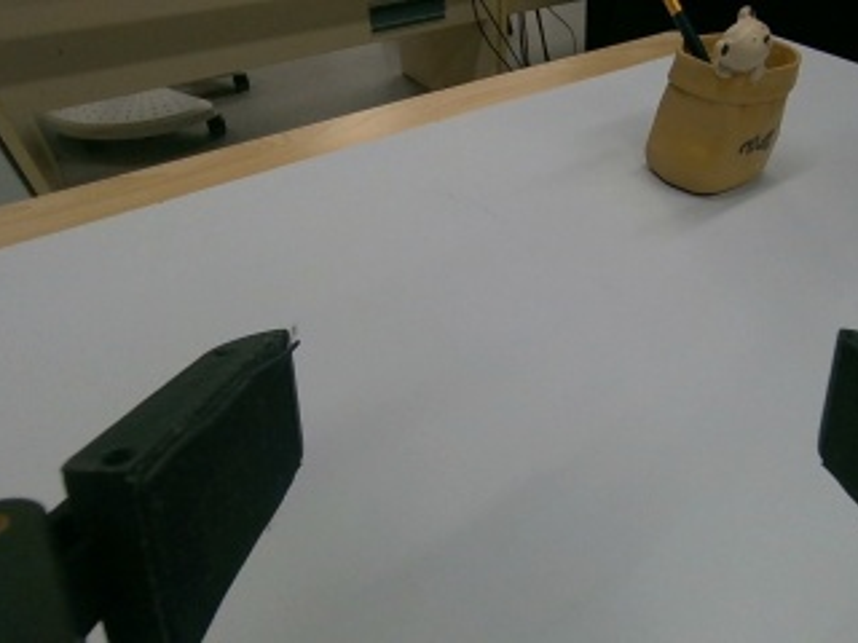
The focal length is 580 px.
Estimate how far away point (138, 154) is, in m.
1.662
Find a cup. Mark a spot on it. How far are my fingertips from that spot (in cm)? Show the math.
Where the fingertips would meet: at (549, 359), depth ≈ 11.4 cm
Cup: at (714, 135), depth ≈ 34.4 cm
Ahead = object depth - fingertip depth = 34.4 - 11.4 = 23.0 cm
Right of the fingertips ≈ 11.8 cm
Down from the fingertips ≈ -11.8 cm
Distance = sqrt(ahead^2 + right^2 + down^2) = sqrt(23.0^2 + 11.8^2 + (-11.8)^2) = 28.4 cm
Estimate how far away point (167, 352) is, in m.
0.268
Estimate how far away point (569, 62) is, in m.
0.595
